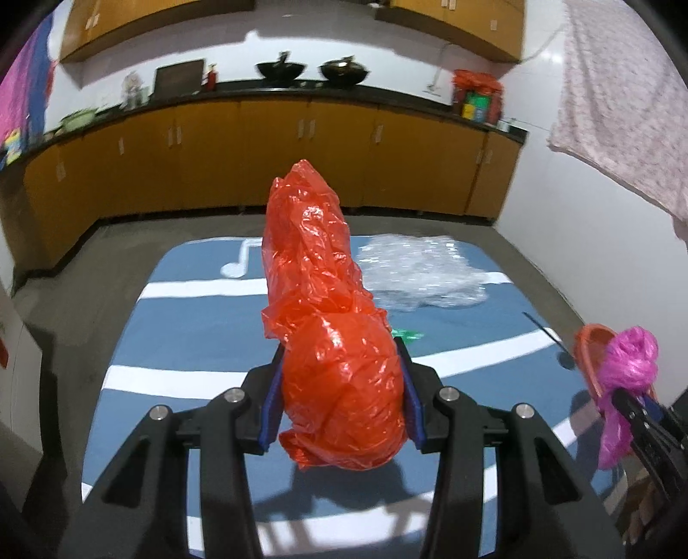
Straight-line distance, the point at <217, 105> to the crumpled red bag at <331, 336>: 153 centimetres.
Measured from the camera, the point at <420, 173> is 155 centimetres away.
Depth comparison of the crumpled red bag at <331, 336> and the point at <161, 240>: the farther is the point at <161, 240>.
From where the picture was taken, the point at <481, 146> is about 146 centimetres away.
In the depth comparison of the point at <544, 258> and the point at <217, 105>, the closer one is the point at <217, 105>.
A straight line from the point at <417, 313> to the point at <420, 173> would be 150 centimetres long.
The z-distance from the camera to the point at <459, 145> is 144 centimetres.
